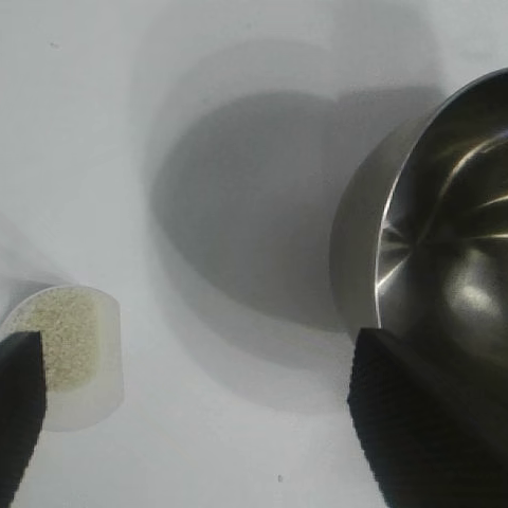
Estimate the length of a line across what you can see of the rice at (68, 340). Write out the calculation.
Actual size ≈ 6.3 cm
Edge pixels: (33, 296), (94, 374)
Apparent size = √((94 - 33)² + (374 - 296)²) = 99 px
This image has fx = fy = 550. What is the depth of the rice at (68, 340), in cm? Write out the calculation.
Depth = focal length × actual size / apparent size = 550 × 6.3 / 99 = 35.0 cm
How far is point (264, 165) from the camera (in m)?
0.395
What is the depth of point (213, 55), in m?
0.387
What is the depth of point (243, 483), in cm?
38.0
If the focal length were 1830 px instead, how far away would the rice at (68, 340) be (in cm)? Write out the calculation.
Depth = focal length × actual size / apparent size = 1830 × 6.3 / 99 = 116.5 cm
